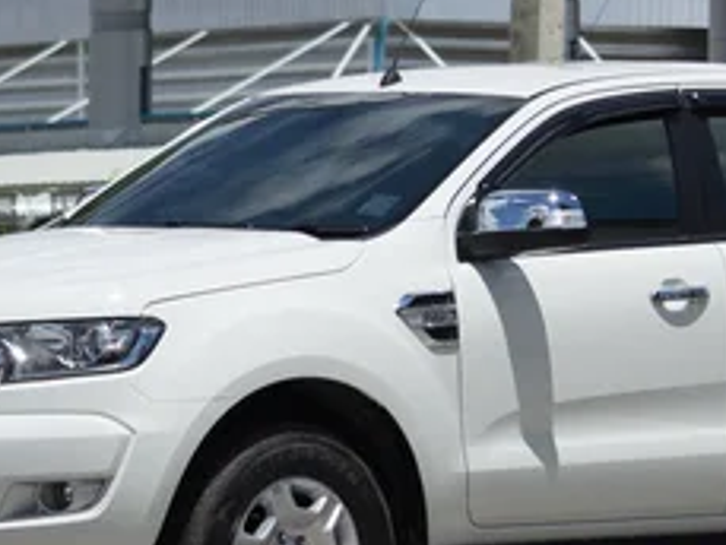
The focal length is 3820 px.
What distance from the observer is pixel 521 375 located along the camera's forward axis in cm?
1171

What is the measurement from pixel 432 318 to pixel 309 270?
0.46m

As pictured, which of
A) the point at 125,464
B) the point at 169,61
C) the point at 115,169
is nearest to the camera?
the point at 125,464

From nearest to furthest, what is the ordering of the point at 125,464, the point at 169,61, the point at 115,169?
the point at 125,464 → the point at 115,169 → the point at 169,61

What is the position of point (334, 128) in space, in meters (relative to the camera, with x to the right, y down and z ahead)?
(-0.09, -0.47, 12.39)

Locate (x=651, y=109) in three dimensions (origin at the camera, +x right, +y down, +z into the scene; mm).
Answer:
(938, -531, 12384)

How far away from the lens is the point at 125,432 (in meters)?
11.0

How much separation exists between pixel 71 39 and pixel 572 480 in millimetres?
59358

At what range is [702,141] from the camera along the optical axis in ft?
40.8

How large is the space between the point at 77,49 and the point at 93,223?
5871cm

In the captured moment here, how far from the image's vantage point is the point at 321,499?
11331 millimetres

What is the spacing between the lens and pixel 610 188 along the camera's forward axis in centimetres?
1220

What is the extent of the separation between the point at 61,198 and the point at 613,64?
36.8 metres

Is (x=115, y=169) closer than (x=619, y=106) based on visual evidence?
No

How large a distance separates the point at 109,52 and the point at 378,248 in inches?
1612

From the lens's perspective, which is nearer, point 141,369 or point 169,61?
point 141,369

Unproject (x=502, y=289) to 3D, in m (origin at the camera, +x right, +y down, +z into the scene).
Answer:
(0.43, 0.05, 11.69)

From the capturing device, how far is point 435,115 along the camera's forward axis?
40.2ft

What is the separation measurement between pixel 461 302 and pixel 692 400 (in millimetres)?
927

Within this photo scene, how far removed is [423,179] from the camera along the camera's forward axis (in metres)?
11.8

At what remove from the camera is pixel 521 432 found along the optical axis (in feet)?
38.5

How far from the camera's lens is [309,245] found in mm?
11491

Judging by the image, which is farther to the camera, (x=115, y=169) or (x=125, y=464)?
(x=115, y=169)
